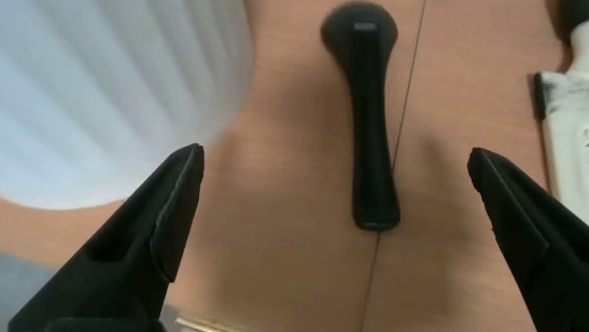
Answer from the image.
- Which one's nearer, pixel column 57, row 102 or the short black utensil handle located at column 367, row 123? Reply in plain English.
- Of the two, pixel column 57, row 102 and the short black utensil handle located at column 367, row 123, the one nearest the camera is pixel column 57, row 102.
- Is pixel column 9, row 126 or pixel column 268, row 110 the nearer one? Reply in plain English.
- For pixel column 9, row 126 versus pixel column 268, row 110, closer to the camera is pixel column 9, row 126.
- How much distance lies between the short black utensil handle located at column 367, row 123 and pixel column 521, row 153, point to point? Reply in plain English.
- The distance from the short black utensil handle located at column 367, row 123 to pixel column 521, row 153 is 10.0 cm.
